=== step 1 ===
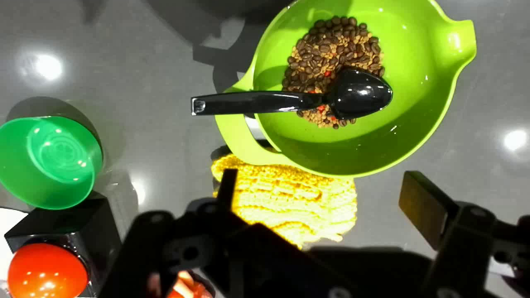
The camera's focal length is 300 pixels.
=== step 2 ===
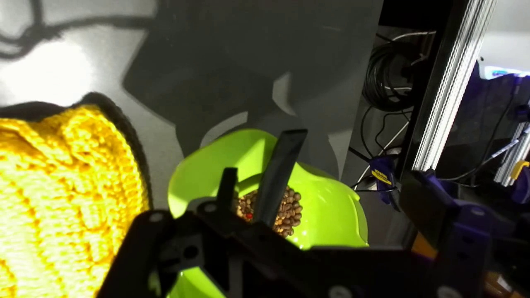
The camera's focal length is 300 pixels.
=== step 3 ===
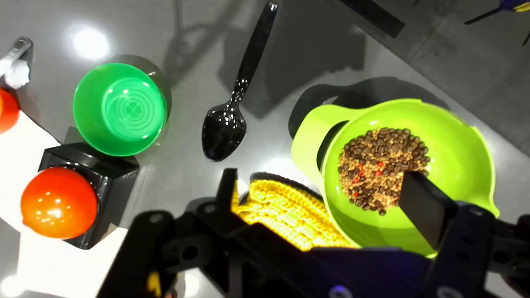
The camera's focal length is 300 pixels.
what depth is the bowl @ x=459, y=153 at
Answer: 397 mm.
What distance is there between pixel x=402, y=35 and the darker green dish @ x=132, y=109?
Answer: 1185 mm.
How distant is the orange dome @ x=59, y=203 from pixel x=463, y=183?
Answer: 492 mm.
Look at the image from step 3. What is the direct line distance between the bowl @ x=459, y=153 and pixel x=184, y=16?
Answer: 411 mm.
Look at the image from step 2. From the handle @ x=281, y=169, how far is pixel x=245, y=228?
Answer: 93 mm.
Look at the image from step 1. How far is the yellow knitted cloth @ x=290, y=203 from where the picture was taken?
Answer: 367 mm.
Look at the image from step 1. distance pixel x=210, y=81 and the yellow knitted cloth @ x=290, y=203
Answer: 177 mm.
